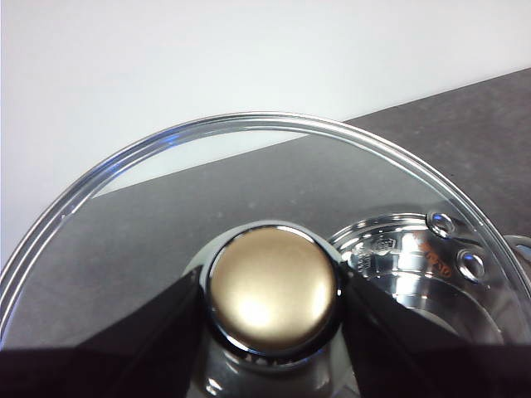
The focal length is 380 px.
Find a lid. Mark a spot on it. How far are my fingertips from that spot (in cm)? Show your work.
Where the fingertips would meet: at (271, 275), depth ≈ 13.3 cm
Lid: at (122, 234), depth ≈ 73.8 cm
Ahead = object depth - fingertip depth = 73.8 - 13.3 = 60.5 cm
Right of the fingertips ≈ -29.1 cm
Down from the fingertips ≈ 4.1 cm
Distance = sqrt(ahead^2 + right^2 + down^2) = sqrt(60.5^2 + (-29.1)^2 + 4.1^2) = 67.3 cm
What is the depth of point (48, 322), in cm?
59.8
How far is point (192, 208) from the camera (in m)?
0.761
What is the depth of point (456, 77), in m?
0.921
